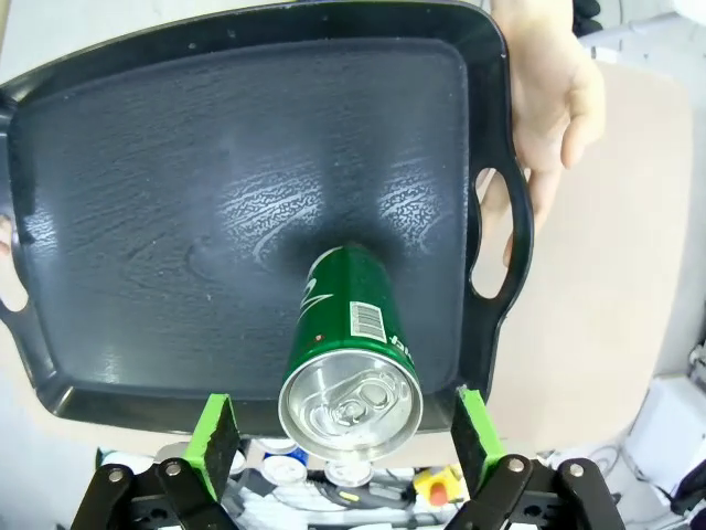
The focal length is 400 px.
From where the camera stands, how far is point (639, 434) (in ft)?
5.422

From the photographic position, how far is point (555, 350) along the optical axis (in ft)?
1.689

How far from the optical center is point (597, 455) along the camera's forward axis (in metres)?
1.781

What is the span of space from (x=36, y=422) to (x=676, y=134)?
121.7 centimetres

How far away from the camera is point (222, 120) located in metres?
0.305

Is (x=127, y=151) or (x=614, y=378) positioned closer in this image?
(x=127, y=151)

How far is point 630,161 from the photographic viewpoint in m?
0.422

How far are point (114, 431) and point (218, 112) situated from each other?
1.920ft

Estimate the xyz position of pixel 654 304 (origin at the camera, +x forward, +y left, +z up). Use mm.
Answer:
(491, -458, -44)

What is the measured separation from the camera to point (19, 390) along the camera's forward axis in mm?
571

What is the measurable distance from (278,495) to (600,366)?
0.718m

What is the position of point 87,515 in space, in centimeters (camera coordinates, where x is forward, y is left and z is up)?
(7.2, 6.7, -6.0)

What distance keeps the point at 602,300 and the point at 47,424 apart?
0.998 m

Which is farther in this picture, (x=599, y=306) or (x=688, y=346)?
(x=688, y=346)

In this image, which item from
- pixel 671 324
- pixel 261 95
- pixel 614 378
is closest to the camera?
pixel 261 95

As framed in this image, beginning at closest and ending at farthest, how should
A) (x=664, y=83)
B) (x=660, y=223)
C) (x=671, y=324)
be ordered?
(x=664, y=83) < (x=660, y=223) < (x=671, y=324)

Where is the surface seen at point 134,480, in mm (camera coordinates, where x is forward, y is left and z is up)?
(83, 57, -53)

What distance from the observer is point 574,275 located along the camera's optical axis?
476mm

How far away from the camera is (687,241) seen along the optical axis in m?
1.372

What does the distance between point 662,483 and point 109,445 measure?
2182 mm

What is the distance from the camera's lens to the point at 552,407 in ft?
1.805

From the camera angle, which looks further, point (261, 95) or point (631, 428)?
point (631, 428)

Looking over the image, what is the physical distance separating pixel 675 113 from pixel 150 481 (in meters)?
0.650
